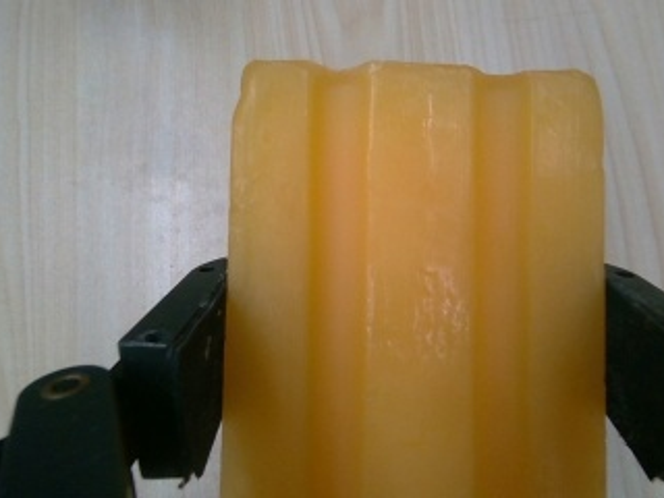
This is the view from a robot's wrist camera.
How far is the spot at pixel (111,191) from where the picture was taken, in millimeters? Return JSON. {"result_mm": 218}
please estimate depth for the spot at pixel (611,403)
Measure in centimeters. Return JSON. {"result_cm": 7.9}
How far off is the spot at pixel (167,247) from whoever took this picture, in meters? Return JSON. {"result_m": 0.212}
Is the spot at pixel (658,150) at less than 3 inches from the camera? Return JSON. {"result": false}
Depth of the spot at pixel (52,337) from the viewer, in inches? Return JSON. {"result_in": 8.1}
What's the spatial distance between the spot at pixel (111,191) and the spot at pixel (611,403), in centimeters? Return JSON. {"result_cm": 21.4}
